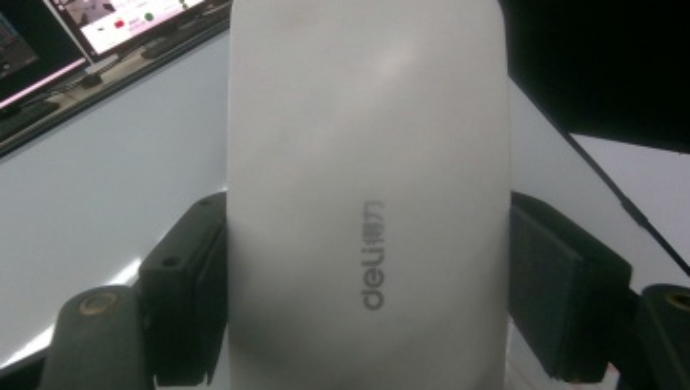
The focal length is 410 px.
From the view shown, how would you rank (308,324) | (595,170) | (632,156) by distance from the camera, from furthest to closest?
(632,156) > (595,170) > (308,324)

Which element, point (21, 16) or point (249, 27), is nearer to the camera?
point (249, 27)

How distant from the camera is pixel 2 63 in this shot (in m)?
1.199

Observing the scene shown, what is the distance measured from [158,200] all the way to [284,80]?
71mm

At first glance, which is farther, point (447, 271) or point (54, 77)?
point (54, 77)

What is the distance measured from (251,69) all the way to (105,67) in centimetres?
153.6

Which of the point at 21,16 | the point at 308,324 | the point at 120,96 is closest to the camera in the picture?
the point at 308,324

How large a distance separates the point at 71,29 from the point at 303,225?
5.098ft

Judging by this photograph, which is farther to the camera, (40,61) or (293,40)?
(40,61)

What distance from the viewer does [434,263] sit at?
0.085m

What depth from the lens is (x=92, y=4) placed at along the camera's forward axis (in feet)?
4.128

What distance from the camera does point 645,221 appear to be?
0.570ft

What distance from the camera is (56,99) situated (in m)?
1.284

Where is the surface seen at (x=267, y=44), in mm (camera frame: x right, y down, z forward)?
(-17, -32, 87)

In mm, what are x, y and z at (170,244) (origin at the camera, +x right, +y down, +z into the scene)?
(-32, 9, 73)

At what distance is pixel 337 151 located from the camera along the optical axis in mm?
84

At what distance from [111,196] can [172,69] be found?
49mm

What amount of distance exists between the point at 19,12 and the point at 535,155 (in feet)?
5.106

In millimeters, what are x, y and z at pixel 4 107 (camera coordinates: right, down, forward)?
(-1073, -276, 1237)

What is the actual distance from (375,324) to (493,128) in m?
0.048

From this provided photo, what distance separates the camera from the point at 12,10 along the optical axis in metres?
1.172

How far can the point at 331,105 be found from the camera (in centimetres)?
8.5

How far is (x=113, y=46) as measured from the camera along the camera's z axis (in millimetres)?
1329
